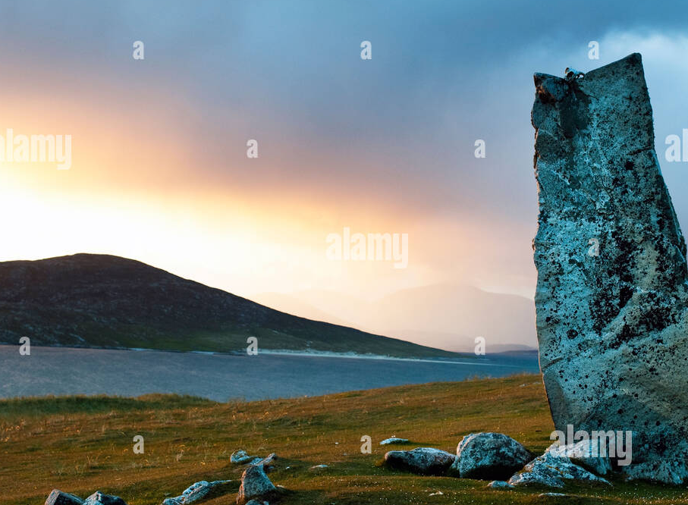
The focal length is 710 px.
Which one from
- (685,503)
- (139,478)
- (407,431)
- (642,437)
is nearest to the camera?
(685,503)

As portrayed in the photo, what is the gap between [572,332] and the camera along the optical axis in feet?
61.6

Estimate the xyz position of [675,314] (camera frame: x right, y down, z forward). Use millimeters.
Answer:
(8369, 1559, 17667)

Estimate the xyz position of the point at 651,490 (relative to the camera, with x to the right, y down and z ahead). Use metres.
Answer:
(7.11, 5.50, 16.03)

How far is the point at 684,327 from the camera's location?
17.4 m

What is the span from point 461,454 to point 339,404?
24742mm

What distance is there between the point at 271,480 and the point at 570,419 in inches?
315

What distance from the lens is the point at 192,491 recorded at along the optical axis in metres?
17.1

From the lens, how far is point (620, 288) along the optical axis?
18543 mm

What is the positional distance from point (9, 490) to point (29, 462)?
7.23 metres

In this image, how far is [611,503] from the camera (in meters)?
14.1

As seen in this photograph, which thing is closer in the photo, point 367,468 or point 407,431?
point 367,468

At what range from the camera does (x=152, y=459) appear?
27.3 metres

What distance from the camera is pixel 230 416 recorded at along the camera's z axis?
4051cm

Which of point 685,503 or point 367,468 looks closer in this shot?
point 685,503

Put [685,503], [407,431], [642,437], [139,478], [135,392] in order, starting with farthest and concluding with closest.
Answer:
[135,392] → [407,431] → [139,478] → [642,437] → [685,503]

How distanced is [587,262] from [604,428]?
14.4 ft

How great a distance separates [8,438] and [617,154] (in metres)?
31.3

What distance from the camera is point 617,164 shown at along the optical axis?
19312mm

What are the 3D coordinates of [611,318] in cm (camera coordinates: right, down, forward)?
(701, 174, 1842)

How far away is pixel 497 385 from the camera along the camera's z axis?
45700mm

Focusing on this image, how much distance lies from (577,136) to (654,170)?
89.9 inches
